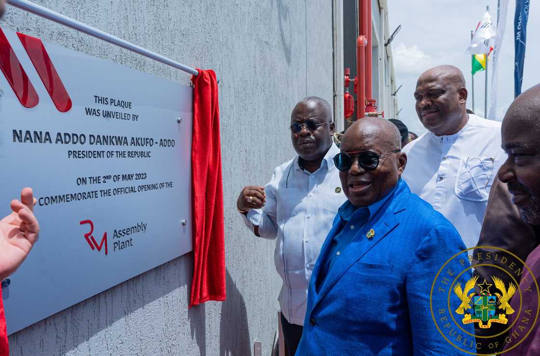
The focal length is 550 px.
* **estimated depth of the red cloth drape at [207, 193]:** 2.0 m.
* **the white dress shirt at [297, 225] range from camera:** 2.1 m.
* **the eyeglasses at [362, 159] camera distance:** 1.5 m.
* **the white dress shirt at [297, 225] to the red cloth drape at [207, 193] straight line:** 0.4 m.
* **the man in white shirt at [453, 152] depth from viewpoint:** 2.1 m.
